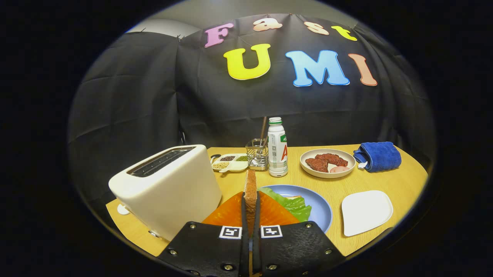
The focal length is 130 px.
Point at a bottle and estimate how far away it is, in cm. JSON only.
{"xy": [277, 148], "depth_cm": 36.9}
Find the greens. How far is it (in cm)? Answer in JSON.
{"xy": [295, 204], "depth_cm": 21.9}
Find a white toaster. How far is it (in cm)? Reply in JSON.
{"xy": [170, 184], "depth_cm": 13.3}
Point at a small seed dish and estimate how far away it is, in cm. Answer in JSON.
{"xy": [230, 162], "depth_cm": 50.9}
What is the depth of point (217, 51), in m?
0.649
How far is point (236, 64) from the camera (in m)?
0.657
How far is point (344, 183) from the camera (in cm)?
27.9
